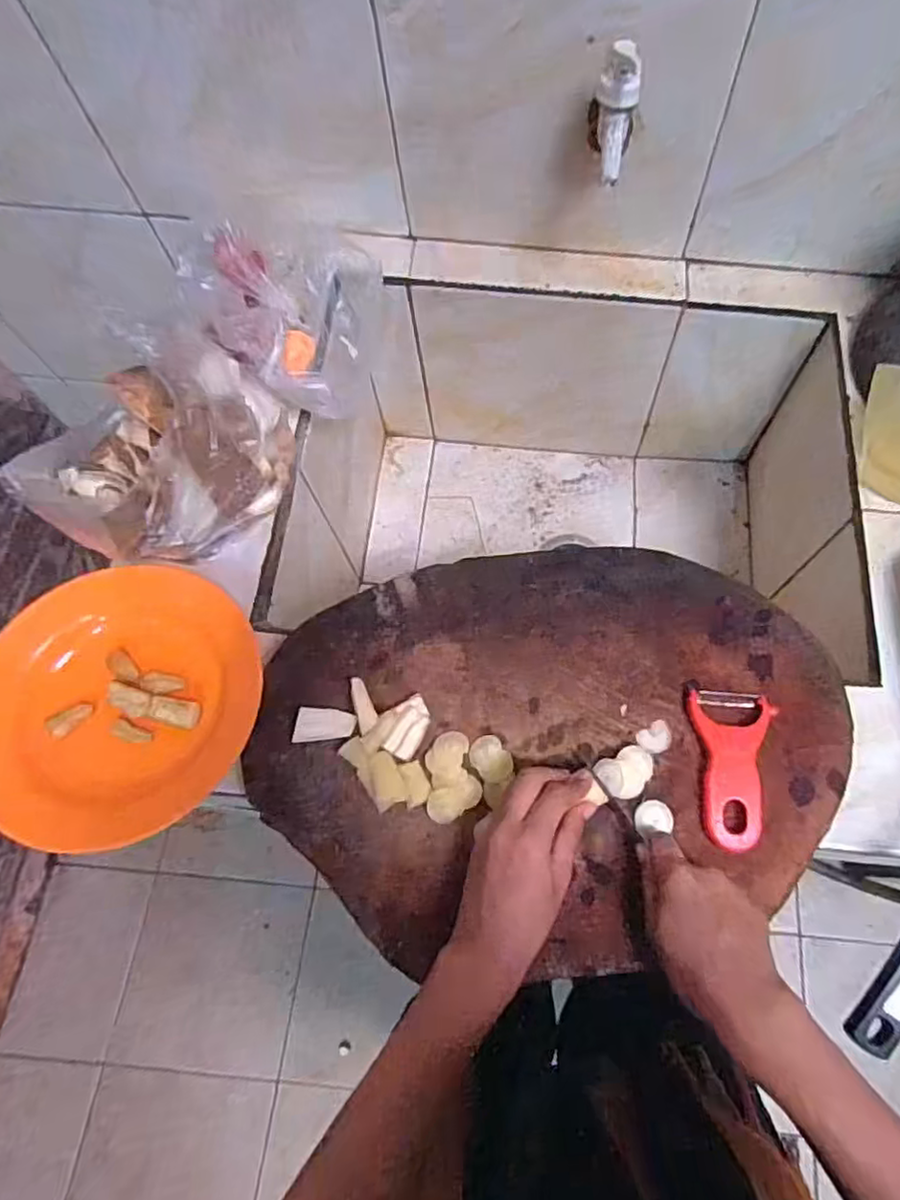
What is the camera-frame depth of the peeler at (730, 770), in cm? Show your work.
Edges: (741, 695), (723, 851)
True size parallel to the image plane ≈ 11.5 cm
Size in pixels = √((741 − 723)² + (851 − 695)²) = 157 px
Focal length ≈ 630 px
Depth = focal length × true size / size in pixels = 630 × 11.5 / 157 = 46.1 cm
